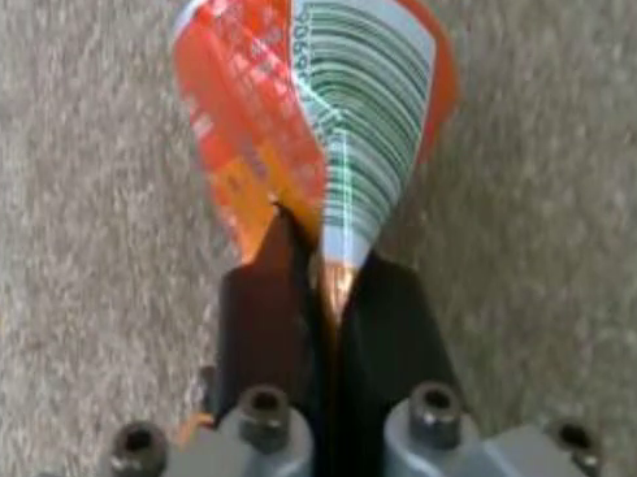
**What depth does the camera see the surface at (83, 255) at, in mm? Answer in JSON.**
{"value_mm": 183}

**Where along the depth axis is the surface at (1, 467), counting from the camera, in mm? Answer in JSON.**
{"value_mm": 189}

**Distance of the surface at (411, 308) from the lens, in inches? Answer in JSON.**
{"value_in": 4.5}

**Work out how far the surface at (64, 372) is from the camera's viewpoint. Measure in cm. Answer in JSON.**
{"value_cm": 18.1}

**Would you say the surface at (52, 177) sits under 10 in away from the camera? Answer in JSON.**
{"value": true}

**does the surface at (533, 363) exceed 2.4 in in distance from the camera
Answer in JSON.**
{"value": true}

